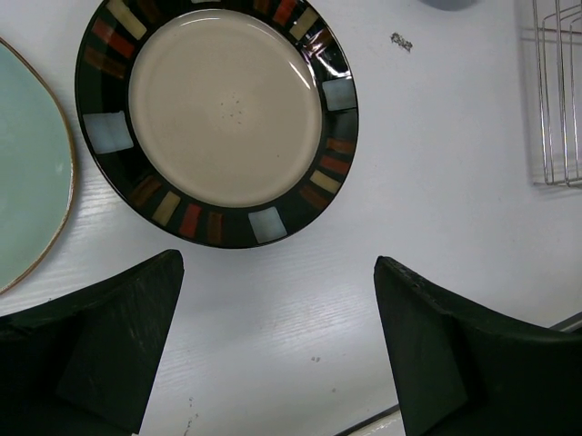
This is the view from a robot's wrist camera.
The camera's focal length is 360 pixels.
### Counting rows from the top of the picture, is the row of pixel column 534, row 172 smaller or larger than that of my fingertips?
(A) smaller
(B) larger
A

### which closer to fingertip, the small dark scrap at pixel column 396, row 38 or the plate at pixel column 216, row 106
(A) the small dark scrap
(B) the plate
B

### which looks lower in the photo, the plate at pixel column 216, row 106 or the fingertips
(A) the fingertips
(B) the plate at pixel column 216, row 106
A

